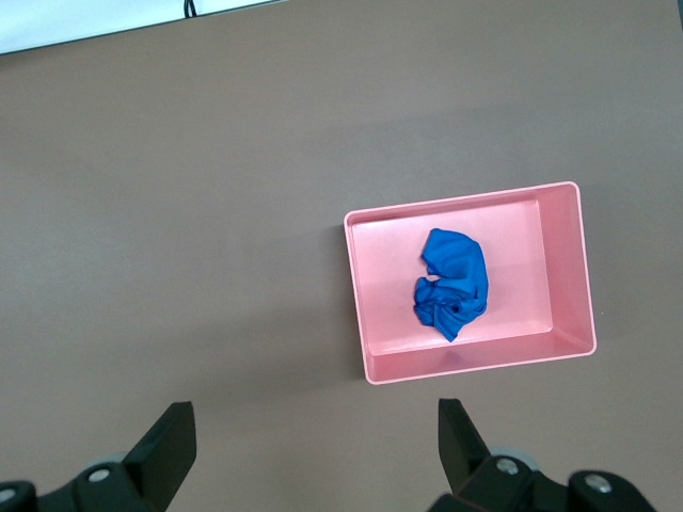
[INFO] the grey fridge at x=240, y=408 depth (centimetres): not in the image
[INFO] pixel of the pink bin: x=368, y=364
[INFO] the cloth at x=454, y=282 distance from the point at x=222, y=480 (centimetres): 50.3
